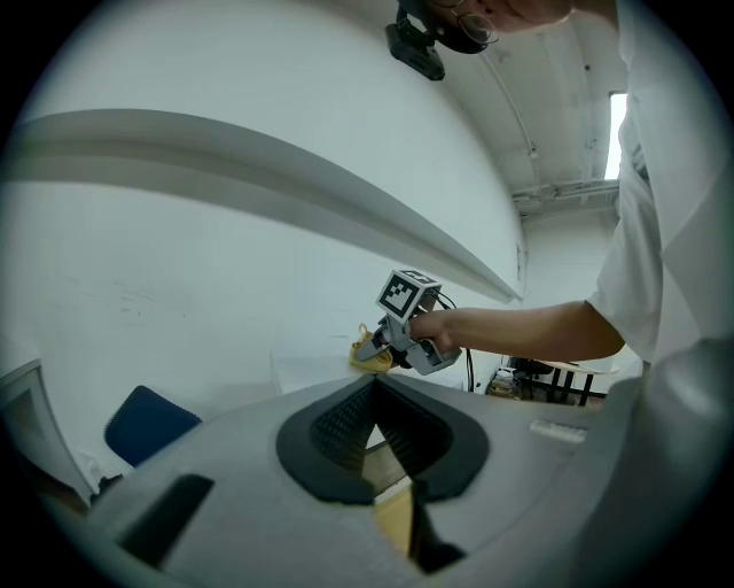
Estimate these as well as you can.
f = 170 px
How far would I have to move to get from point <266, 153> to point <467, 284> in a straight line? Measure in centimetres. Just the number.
137.6
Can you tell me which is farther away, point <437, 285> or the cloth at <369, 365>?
cloth at <369, 365>
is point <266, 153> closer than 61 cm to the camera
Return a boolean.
true
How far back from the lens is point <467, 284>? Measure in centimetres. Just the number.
121.6
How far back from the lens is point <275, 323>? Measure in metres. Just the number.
0.491
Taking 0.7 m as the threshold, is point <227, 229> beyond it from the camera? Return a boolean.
false
